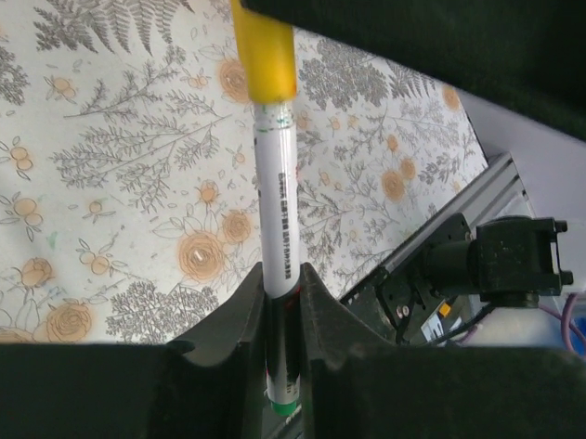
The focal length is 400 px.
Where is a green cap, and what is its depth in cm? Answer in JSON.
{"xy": [287, 408], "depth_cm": 11.9}
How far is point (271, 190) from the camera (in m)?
0.096
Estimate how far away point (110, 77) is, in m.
0.311
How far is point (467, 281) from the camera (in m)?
0.429
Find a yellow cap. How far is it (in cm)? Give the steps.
Pixel: (263, 34)
Edge pixels: (238, 50), (293, 42)
Apparent span = sqrt((293 - 238)^2 + (50 - 42)^2) = 56 px
Real span: about 1.2 cm
Depth = focal length * real span / apparent span = 400 * 1.2 / 56 = 8.6 cm
